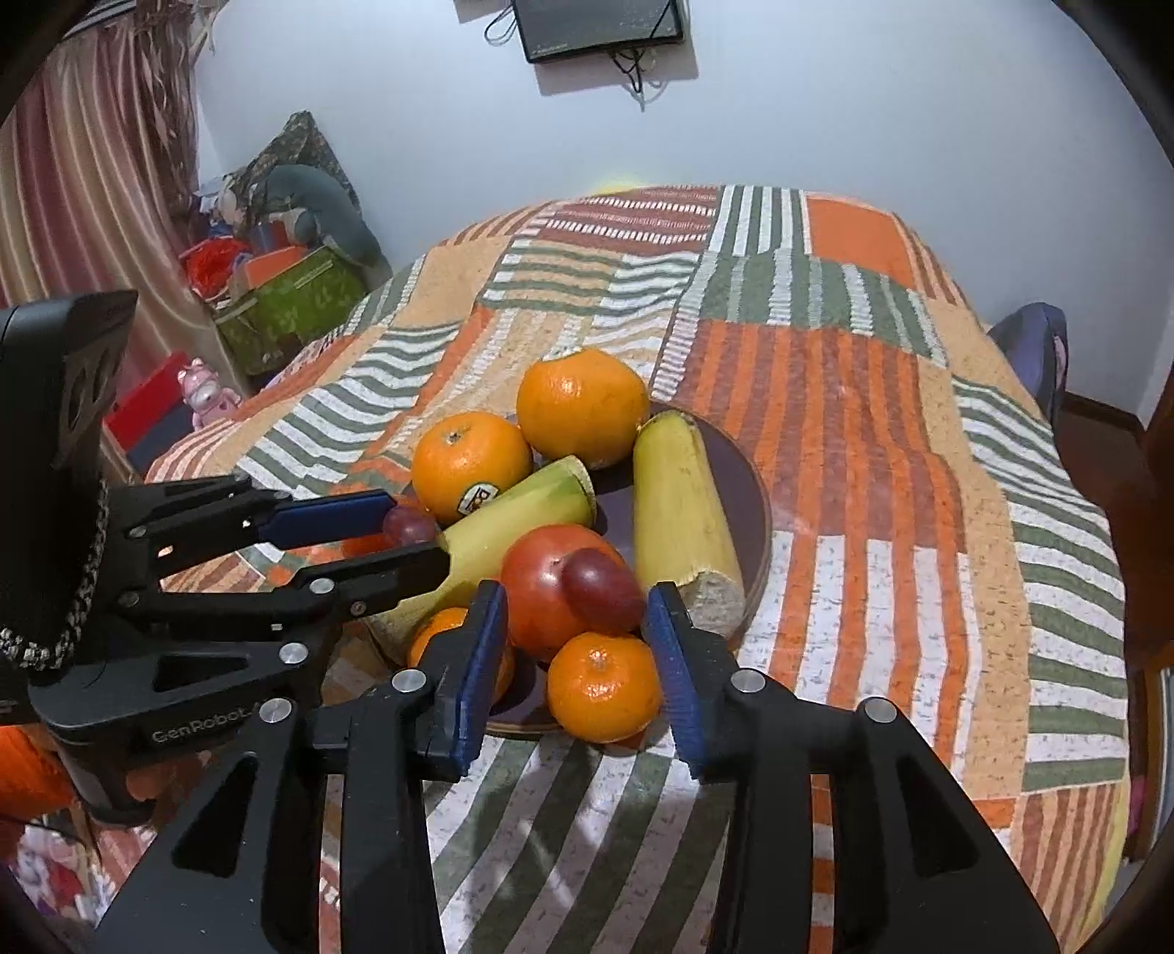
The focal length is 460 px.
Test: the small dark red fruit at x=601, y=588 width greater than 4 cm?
nope

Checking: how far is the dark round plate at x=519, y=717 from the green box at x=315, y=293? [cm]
Looks like 158 cm.

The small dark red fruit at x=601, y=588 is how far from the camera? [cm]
The camera is 12 cm from the small dark red fruit at x=601, y=588.

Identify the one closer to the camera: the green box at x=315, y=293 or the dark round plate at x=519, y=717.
The dark round plate is nearer.

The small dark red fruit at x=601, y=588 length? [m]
That's around 0.03 m.

